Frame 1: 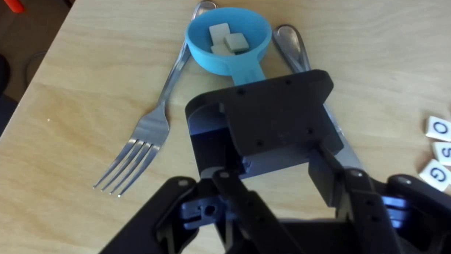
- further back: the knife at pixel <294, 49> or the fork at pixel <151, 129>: the knife
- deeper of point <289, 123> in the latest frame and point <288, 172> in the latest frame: point <288, 172> in the latest frame
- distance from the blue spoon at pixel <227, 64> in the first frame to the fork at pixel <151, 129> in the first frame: 8.0 centimetres
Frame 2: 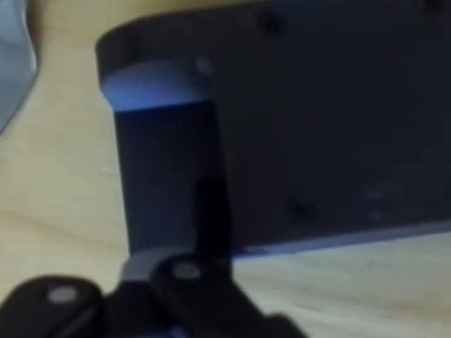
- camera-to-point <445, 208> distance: 12.9 centimetres
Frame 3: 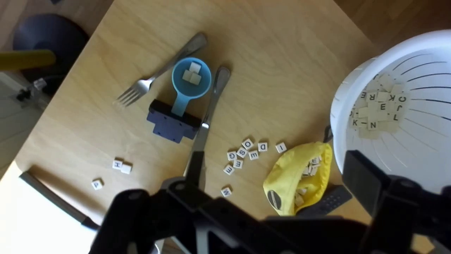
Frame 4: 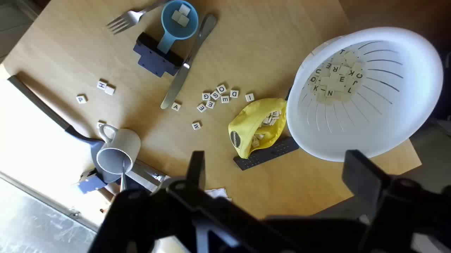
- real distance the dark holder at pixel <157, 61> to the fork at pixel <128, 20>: 10.2 centimetres
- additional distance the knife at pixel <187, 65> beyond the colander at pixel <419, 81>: 11.6 centimetres
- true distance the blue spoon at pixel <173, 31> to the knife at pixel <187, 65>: 8.4 centimetres
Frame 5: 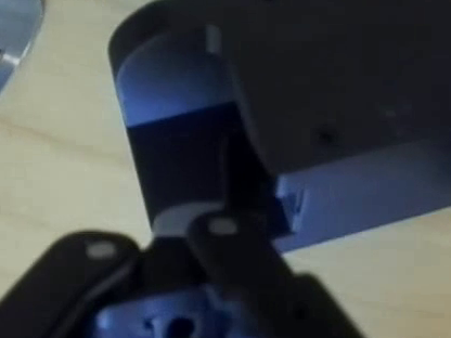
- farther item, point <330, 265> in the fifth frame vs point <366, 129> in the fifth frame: point <330, 265> in the fifth frame
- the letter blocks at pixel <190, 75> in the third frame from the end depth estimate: 48.1 centimetres
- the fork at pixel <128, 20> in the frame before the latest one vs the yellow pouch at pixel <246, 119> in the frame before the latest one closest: the fork
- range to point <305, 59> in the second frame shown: 13.3 centimetres
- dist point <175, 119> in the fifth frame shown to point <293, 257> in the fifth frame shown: 7.9 centimetres
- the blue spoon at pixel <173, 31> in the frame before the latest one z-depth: 51.4 centimetres
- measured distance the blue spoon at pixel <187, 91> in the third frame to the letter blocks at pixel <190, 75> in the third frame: 3.2 centimetres
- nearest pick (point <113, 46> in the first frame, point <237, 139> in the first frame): point <237, 139> in the first frame
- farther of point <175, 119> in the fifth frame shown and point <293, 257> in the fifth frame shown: point <293, 257> in the fifth frame shown
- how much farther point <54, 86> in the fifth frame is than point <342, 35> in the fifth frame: 9.3 centimetres
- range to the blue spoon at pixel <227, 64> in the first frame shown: 19.7 centimetres
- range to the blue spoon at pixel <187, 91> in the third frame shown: 47.5 centimetres
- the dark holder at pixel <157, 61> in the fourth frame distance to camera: 52.5 centimetres
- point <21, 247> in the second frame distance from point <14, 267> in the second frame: 0.5 centimetres
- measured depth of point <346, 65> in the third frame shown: 48.9 centimetres
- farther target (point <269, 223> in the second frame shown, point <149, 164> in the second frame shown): point <149, 164> in the second frame shown
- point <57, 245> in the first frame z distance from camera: 18.2 centimetres
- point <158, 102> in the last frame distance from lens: 16.2 centimetres
